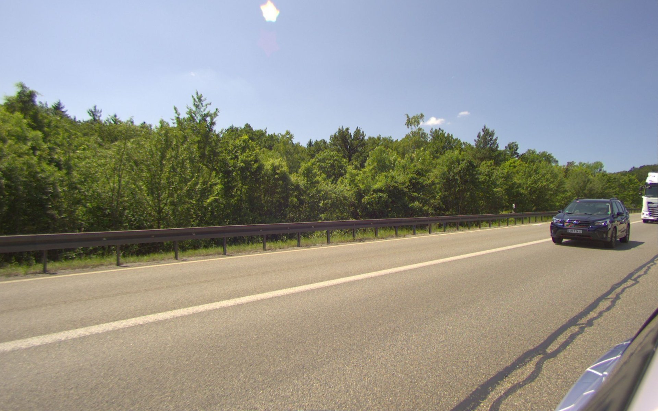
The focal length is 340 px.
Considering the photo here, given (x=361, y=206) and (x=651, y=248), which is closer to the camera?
(x=651, y=248)

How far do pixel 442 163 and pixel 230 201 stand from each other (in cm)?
2390

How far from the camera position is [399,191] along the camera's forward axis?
2332cm

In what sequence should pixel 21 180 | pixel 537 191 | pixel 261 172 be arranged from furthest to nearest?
1. pixel 537 191
2. pixel 261 172
3. pixel 21 180

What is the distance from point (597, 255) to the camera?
9.70 meters

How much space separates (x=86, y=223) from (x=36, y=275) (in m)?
8.94

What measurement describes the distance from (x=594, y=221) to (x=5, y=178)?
20.7 m

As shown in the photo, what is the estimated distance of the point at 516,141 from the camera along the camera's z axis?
79.9 meters

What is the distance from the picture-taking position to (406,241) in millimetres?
12659

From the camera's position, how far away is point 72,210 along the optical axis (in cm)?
1525

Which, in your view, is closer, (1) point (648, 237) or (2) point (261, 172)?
(1) point (648, 237)

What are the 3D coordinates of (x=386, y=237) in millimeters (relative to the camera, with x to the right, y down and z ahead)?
(2568, 1442, 14198)

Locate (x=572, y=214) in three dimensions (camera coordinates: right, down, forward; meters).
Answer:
(9.02, 0.46, 12.38)

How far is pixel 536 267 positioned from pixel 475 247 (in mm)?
3411

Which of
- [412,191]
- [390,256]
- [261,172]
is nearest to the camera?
[390,256]

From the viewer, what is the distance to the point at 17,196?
12296mm

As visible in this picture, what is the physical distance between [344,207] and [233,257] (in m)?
13.6

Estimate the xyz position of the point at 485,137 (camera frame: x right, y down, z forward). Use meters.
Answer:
(19.60, -7.53, 41.55)

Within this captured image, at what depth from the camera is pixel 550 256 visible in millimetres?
9608

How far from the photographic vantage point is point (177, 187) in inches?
591

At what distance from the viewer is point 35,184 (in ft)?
46.1

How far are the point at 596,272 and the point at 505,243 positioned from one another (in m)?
4.89
